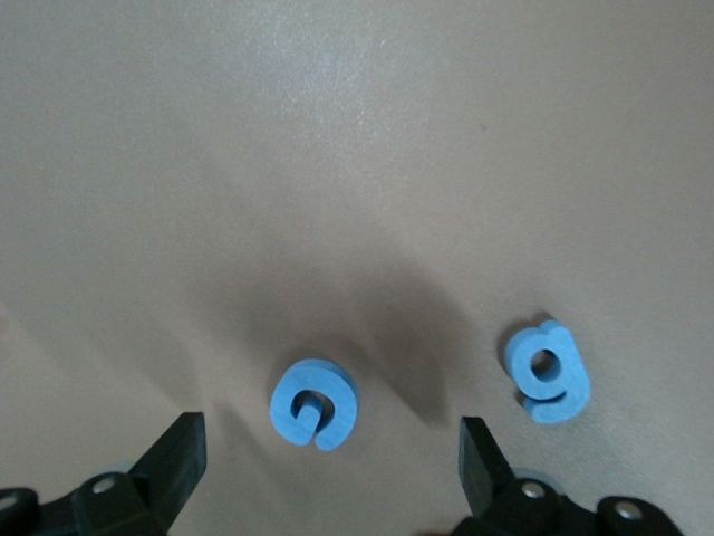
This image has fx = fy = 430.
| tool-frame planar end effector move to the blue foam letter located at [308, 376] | Left 8 mm, then up 25 mm. |
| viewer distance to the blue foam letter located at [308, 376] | 156 mm. |
